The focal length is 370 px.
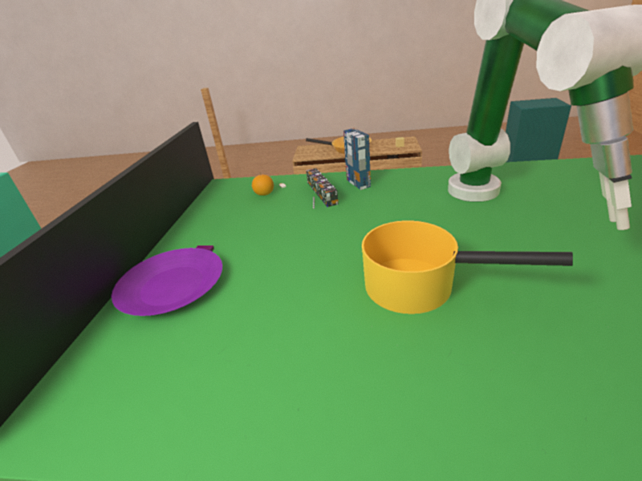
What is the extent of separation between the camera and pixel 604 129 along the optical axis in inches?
21.78

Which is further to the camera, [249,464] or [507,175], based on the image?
[507,175]

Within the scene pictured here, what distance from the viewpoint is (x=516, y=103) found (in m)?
2.384

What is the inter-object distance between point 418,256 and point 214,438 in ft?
1.654

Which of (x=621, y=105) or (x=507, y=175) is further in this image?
(x=507, y=175)

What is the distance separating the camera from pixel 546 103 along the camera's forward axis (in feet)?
7.590

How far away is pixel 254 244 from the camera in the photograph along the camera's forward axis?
0.906m

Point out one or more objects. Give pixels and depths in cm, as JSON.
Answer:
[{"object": "plate", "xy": [167, 281], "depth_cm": 80.7}, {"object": "pot", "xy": [426, 254], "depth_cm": 76.1}, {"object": "box", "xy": [357, 158], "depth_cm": 105.9}]

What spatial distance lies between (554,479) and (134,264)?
2.828 feet

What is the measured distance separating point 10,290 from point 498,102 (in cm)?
100.5

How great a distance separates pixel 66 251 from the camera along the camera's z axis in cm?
67.4

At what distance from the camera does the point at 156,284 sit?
2.635 feet

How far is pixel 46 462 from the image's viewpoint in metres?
0.495

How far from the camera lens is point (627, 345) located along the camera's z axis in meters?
0.556

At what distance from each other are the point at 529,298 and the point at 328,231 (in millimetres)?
460

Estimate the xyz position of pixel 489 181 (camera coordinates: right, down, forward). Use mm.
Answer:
(453, -158, 987)

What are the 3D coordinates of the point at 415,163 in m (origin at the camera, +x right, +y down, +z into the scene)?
(0.532, -0.432, 2.072)

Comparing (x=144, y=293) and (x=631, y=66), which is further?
(x=144, y=293)
